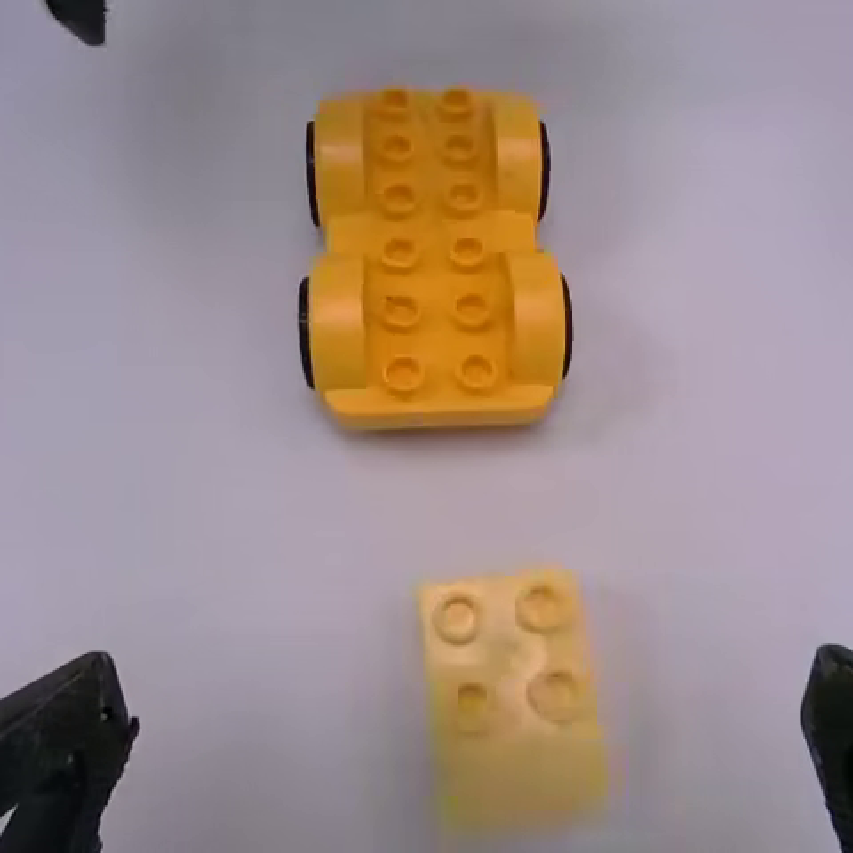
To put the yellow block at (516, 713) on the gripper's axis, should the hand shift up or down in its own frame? Down
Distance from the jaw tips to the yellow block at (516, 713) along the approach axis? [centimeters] Around 2.4 cm
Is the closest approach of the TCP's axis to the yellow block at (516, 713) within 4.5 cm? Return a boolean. True
